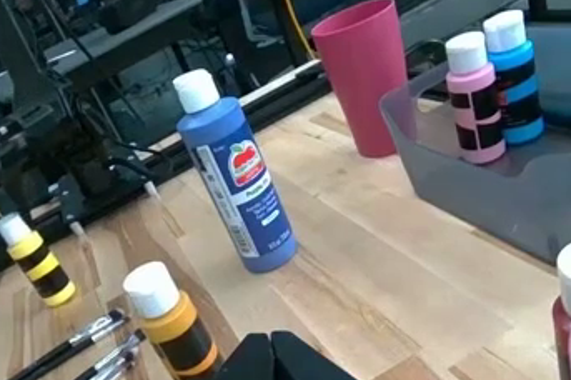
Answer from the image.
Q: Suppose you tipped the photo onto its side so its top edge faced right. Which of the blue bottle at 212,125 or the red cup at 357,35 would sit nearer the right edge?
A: the red cup
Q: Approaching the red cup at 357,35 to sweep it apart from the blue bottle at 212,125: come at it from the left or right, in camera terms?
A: left
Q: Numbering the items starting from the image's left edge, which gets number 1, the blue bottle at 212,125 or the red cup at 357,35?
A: the blue bottle
